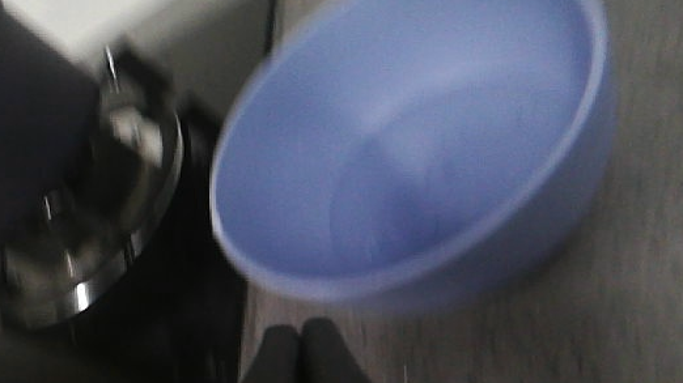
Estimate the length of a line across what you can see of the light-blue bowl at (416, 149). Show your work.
Actual size ≈ 14.2 cm
Edge pixels: (218, 150), (614, 107)
Size in the image = √((614 − 218)² + (150 − 107)²) = 398 px
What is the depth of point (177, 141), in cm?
40.8
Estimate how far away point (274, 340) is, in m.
0.105
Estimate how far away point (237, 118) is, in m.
0.262
